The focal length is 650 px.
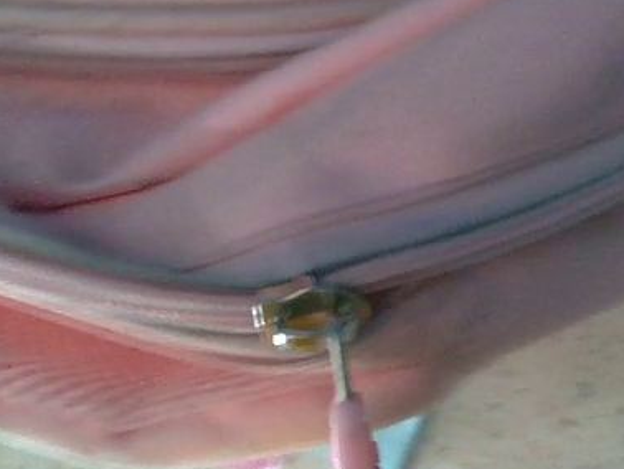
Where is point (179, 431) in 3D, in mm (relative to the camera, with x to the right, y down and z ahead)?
(-26, 38, 125)

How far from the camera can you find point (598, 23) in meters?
0.131

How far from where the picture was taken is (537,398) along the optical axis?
17.4 cm

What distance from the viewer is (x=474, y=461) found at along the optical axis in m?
0.184

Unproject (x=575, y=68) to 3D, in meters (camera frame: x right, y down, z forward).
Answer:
(0.054, -0.034, 0.131)

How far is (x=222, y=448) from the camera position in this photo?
126 millimetres

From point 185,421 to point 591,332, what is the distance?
0.355 feet

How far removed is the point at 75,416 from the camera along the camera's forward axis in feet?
0.407

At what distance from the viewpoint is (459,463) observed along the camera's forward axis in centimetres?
18.6

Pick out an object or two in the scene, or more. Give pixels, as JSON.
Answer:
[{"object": "metal slider", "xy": [309, 311]}]

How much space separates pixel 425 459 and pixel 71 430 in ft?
0.360

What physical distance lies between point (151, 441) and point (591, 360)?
4.50 inches

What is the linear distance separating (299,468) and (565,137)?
0.143 metres

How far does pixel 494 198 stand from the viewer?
0.125m

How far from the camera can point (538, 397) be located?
17.4 cm
